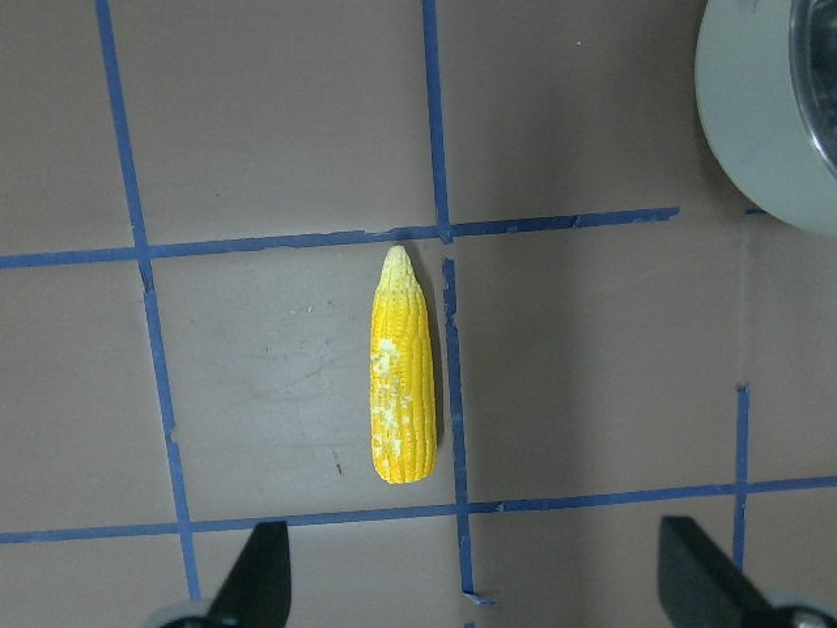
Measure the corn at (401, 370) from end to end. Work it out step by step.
True span ≈ 18.5 cm
Opposite edges: (397, 246), (405, 481)
Span in the image = √((405 - 397)² + (481 - 246)²) = 235 px
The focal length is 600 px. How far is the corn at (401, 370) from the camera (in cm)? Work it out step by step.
Depth = focal length · true span / span in the image = 600 · 18.5 / 235 = 47.2 cm
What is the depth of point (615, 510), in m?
0.529
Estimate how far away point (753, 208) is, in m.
0.477
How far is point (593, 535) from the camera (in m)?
0.534
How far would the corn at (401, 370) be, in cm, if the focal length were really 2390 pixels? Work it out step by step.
Depth = focal length · true span / span in the image = 2390 · 18.5 / 235 = 188.1 cm
